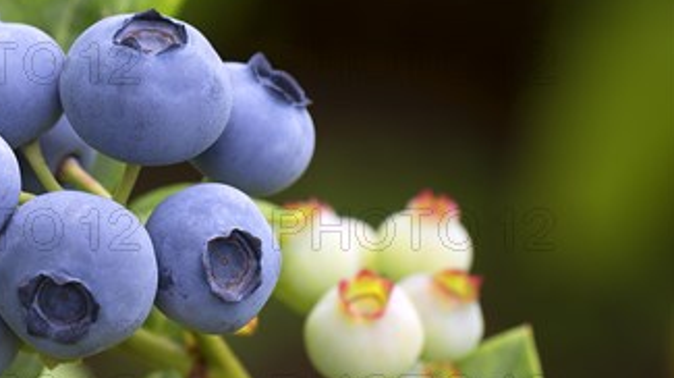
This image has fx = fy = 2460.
* **the cluster of blueberries seen at (54, 231) depth:** 22.1 centimeters
* **camera-to-blue-gray berry with bloom seen at (73, 275) distance:** 22.0 centimeters
* **range to the spot at pixel (160, 127):** 22.9 centimeters
* **the blueberry seen at (146, 90) camera depth:** 22.7 centimeters
* **3D dist the spot at pixel (239, 244) to the blue-gray berry with bloom seen at (73, 275):** 1.7 centimeters
